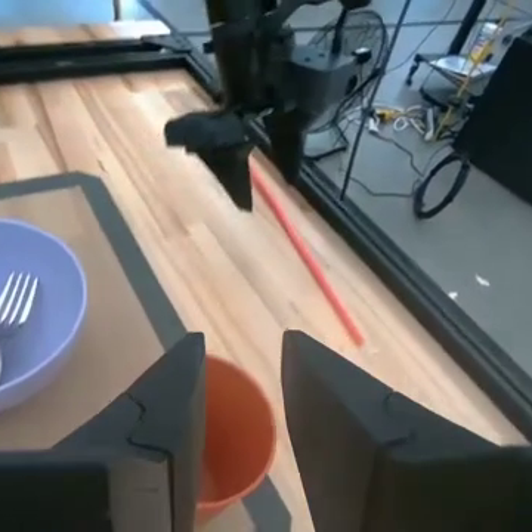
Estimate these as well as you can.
Horizontally, the red straw at (282, 219) falls on this side of the gripper in the photo: right
toward the orange cup at (240, 415), the camera-relative depth direction for the red straw at (282, 219): closer
Looking at the image, the red straw at (282, 219) is positioned relative to the orange cup at (240, 415) in this vertical direction: up.
